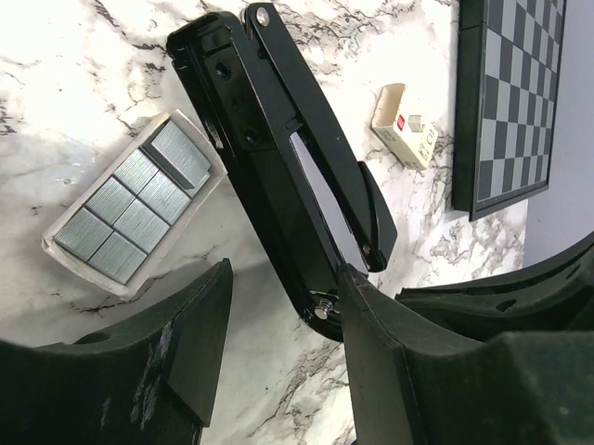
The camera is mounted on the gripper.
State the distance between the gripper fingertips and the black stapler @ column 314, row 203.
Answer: 3.1 cm
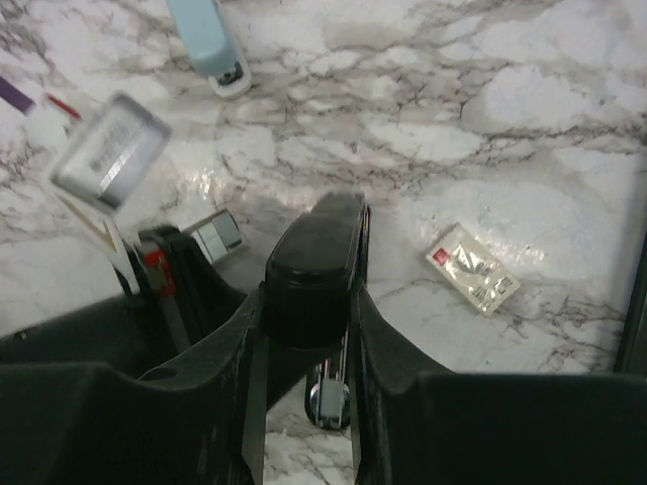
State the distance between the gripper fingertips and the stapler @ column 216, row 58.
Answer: 16.9 cm
